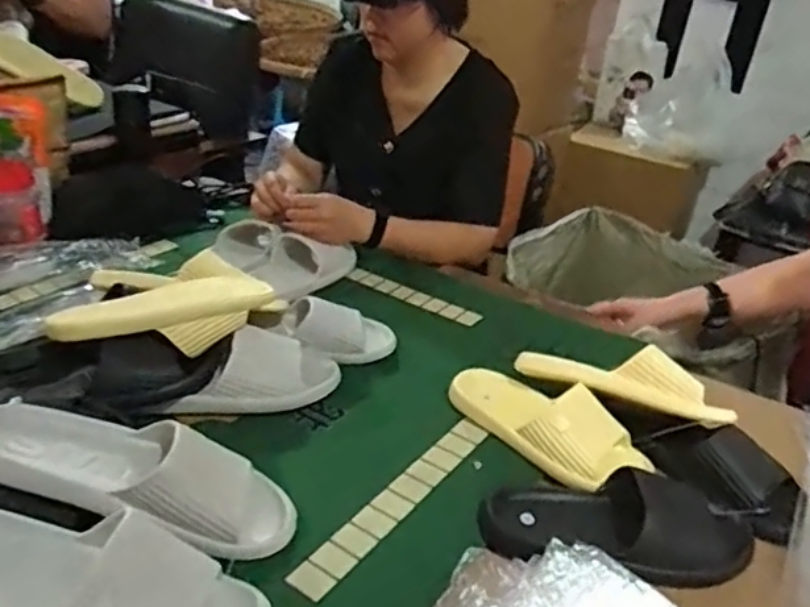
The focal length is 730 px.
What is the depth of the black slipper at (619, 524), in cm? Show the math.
Edges: (485, 498), (755, 549)
True size across the view ≈ 27.3 cm
Size in pixels = √((755 − 485)² + (549 − 498)²) = 275 px
Distance = focal length × true size ÷ size in pixels = 730 × 27.3 ÷ 275 = 72.5 cm
